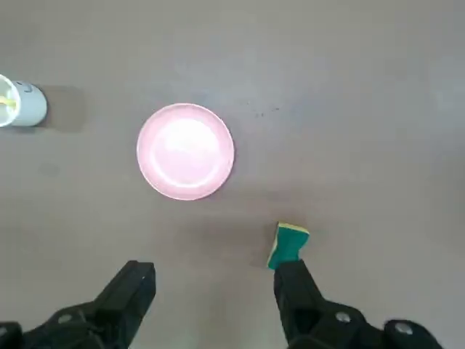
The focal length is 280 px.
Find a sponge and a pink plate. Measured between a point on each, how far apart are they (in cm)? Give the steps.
Sponge: pixel (291, 236), depth ≈ 59.5 cm
Pink plate: pixel (184, 142), depth ≈ 59.3 cm
Gap across the image ≈ 30.1 cm
Depth gap = 59.5 - 59.3 = 0.2 cm
Total distance = √(gap across the image² + depth gap²) = √(30.1² + 0.2²) = 30.1 cm
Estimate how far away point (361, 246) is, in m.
0.633
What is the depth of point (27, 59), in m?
0.570
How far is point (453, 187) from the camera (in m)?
0.617
